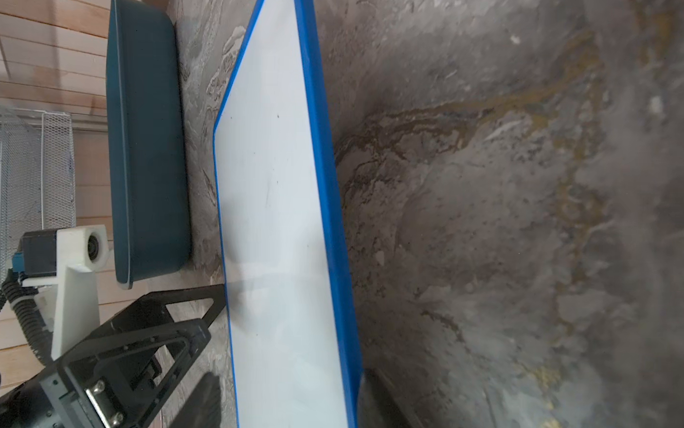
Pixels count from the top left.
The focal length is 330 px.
How far away does the point at (381, 216) sit from the point where this was shot?
14.8 centimeters.
What's the range from the camera to the point at (45, 271)?
20.2 centimeters.
Please compare the point at (210, 388) and the point at (100, 127) and say which is nearer to the camera.
The point at (210, 388).
Looking at this photo, what's the depth of the point at (498, 256)?
11.2 centimeters.
How much distance separates the camera from the point at (650, 120)?
8.5 centimeters.
depth from camera for the point at (633, 375)
9.1 centimeters.
How far are the point at (633, 375) and the point at (650, 120) from each other?
5.6 centimeters.
